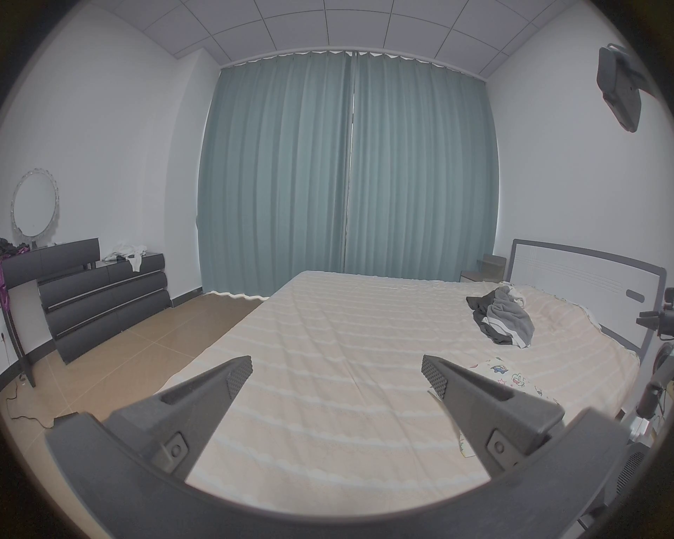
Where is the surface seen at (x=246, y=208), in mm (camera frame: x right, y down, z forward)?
(-909, -622, 1680)

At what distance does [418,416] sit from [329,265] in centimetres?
151.5

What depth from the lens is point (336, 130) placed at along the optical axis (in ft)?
4.820

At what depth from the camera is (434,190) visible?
60.63 inches

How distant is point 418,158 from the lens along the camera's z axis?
147.9 cm

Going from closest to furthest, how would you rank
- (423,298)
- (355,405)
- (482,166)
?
(355,405), (423,298), (482,166)

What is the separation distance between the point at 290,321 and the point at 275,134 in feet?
5.879

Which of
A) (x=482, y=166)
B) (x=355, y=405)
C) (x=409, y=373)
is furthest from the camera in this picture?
(x=482, y=166)

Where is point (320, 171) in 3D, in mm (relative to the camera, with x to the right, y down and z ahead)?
(-152, -913, 1571)

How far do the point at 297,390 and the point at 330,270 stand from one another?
141.7 cm

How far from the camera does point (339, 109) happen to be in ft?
4.626

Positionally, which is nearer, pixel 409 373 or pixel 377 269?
pixel 409 373

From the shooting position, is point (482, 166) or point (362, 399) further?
point (482, 166)

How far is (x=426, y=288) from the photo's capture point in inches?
47.17

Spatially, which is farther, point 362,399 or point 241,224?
point 241,224

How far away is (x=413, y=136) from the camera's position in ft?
4.698

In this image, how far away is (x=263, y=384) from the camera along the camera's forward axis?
0.365 m

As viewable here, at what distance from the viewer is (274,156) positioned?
5.098 ft

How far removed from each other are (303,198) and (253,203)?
519 mm

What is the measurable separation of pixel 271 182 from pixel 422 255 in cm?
164.8

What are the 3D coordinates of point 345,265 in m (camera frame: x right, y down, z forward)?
(0.086, -0.039, 1.739)

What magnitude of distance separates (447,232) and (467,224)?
0.901 ft

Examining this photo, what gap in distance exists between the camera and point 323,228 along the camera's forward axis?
1.678 m
